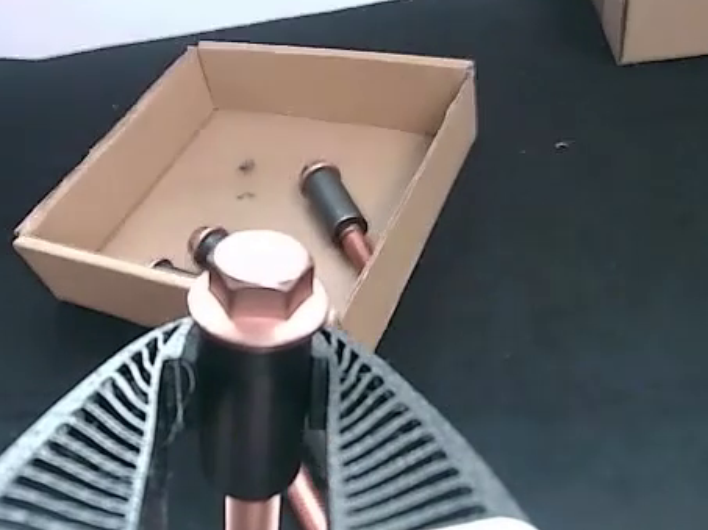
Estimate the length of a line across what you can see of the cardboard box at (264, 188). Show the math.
True span ≈ 16.6 cm
Endpoints: (72, 171), (441, 205)
Apparent span = sqrt((441 - 72)^2 + (205 - 171)^2) = 371 px
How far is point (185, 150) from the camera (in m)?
0.386
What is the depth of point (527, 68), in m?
0.375
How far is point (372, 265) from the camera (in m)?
0.245
